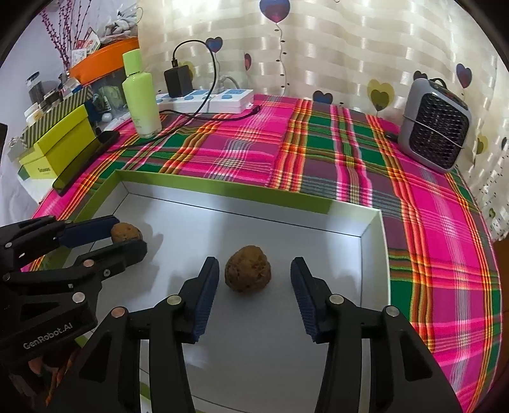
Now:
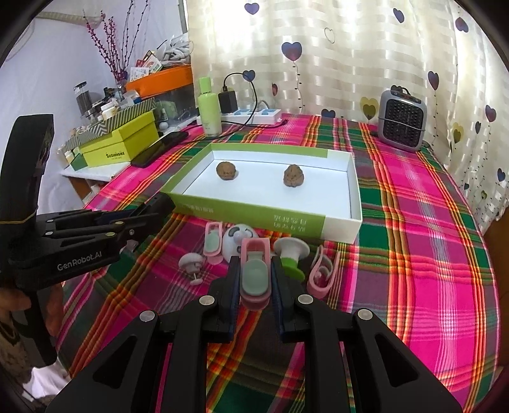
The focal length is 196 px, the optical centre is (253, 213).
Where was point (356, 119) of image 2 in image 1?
[361, 109]
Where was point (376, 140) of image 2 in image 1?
[396, 148]
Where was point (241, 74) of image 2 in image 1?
[202, 42]
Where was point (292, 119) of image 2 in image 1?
[269, 105]
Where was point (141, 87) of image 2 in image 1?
[81, 73]
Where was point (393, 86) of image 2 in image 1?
[419, 73]
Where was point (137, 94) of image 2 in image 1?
[77, 82]
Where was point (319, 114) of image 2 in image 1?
[309, 98]
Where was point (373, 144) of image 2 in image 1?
[393, 157]
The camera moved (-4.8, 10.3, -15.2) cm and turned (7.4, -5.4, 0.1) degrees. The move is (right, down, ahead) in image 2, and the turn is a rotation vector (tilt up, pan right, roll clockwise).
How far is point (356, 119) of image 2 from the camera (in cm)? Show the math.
In image 1: (361, 109)
Lens distortion: too large to triangulate
Estimated depth ≈ 50.8 cm
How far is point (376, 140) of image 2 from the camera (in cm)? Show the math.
In image 1: (396, 148)
Lens distortion: too large to triangulate
Estimated depth ≈ 38.1 cm
